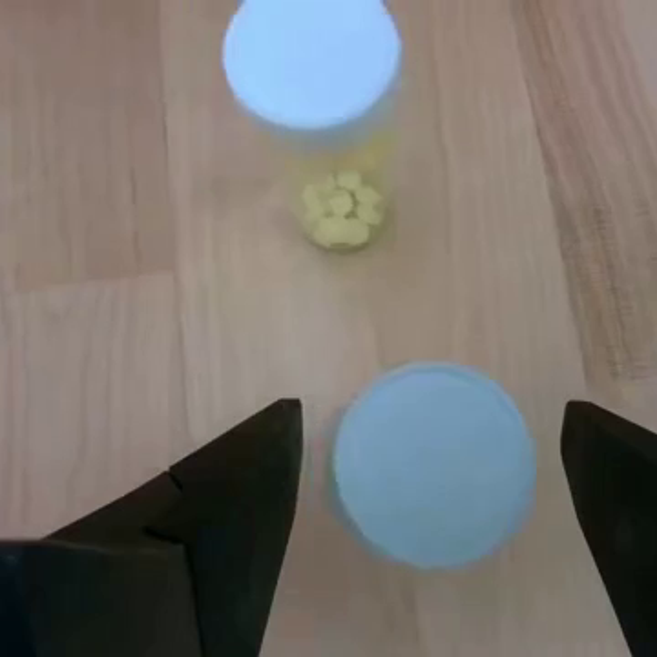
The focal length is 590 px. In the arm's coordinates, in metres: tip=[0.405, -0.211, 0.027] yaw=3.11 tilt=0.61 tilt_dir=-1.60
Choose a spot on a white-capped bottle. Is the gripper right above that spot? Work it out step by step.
White-capped bottle: pixel (431, 455)
Going straight down, the gripper lands at: (432, 437)
Error right in the picture: about -0.004 m
Error up in the picture: about -0.005 m
Picture right, in the arm's axes = (cos(yaw), sin(yaw)) = (cos(3.11), sin(3.11)) = (-1.000, 0.032)
Picture up, in the arm's axes = (-sin(yaw), cos(yaw)) = (-0.032, -1.000)
Move = error right * picture right + error up * picture up = -0.004 * (-1.000, 0.032) + (-0.005) * (-0.032, -1.000) = (0.004, 0.005) m
New position = tip + move = (0.405, -0.211) + (0.004, 0.005) = (0.409, -0.206) m
Length of the move = sqrt(0.004^2 + 0.005^2) = 0.006 m
Lined up (within 0.02 m)? 0.006 < 0.02, so yes
